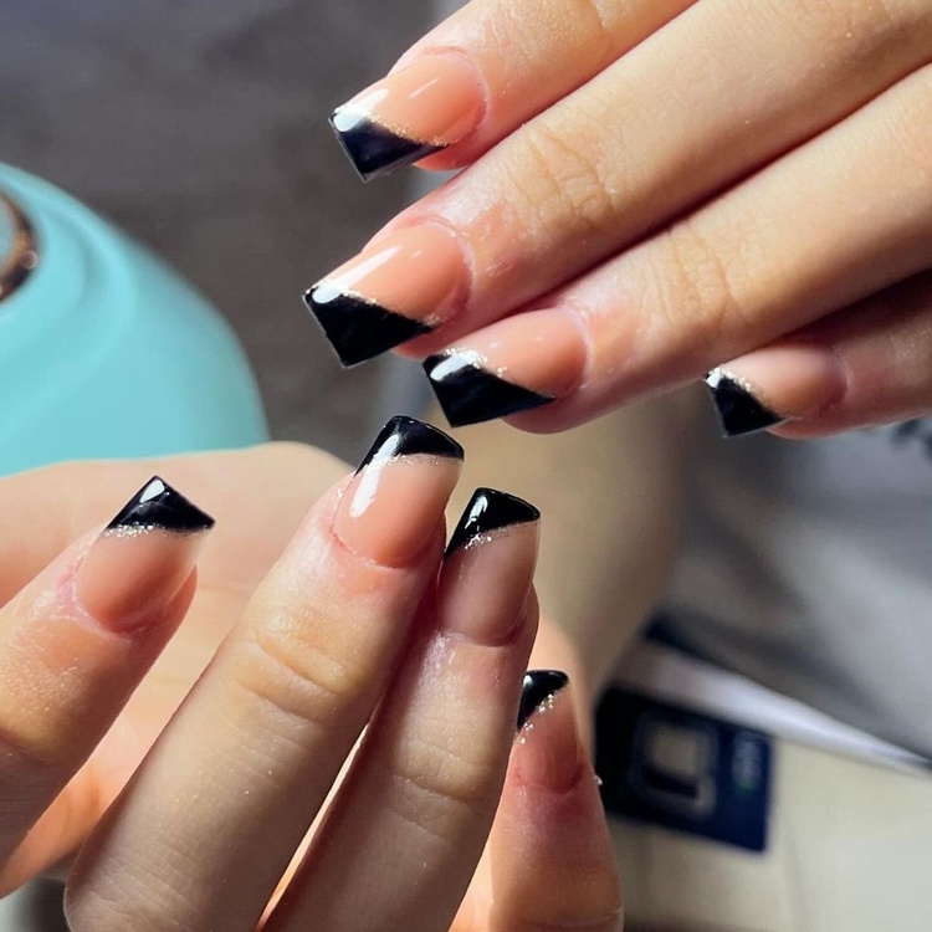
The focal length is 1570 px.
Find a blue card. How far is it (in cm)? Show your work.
Location: (684, 769)
Opposite edges: (597, 726), (768, 812)
Span in pixels = √((768 - 597)² + (812 - 726)²) = 191 px
Physical span ≈ 4.2 cm
Depth = focal length × physical span / span in pixels = 1570 × 4.2 / 191 = 34.5 cm
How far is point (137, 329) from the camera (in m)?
0.322
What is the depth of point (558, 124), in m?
0.216
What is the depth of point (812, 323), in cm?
22.2
